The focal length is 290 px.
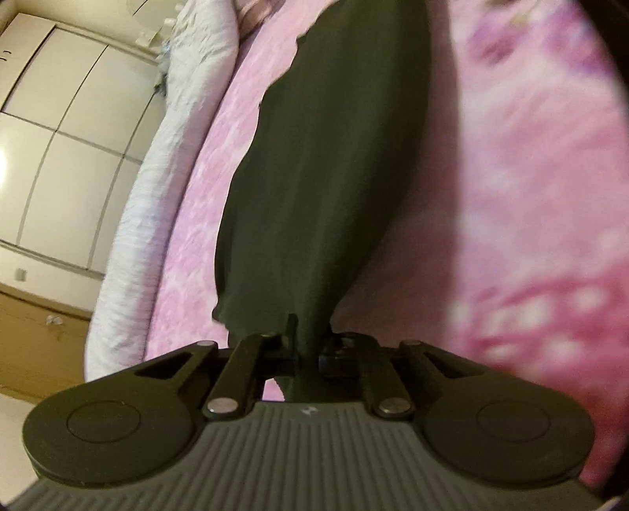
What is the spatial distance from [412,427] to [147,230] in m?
0.729

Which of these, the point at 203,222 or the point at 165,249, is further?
the point at 165,249

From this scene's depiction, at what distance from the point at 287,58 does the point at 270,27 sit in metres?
0.389

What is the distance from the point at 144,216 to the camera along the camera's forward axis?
2.113 ft

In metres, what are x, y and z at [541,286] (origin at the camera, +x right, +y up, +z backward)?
(0.109, -0.017, -0.105)

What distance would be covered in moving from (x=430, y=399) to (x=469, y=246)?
10.9 cm

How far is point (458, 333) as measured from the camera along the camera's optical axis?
5.35 inches

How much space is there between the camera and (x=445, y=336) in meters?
0.141

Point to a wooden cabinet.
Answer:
(35, 334)

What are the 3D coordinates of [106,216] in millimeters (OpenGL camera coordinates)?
(-1233, 204, -1461)

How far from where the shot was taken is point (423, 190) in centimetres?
17.5

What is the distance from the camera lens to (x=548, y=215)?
0.107m

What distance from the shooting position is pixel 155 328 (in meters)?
0.609

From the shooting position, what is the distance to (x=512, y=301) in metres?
0.116

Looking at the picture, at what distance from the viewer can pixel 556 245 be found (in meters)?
0.101

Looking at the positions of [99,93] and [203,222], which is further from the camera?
[99,93]

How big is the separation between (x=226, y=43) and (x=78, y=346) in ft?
5.859

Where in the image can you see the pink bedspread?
(204, 204)

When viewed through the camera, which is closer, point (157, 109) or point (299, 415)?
point (299, 415)
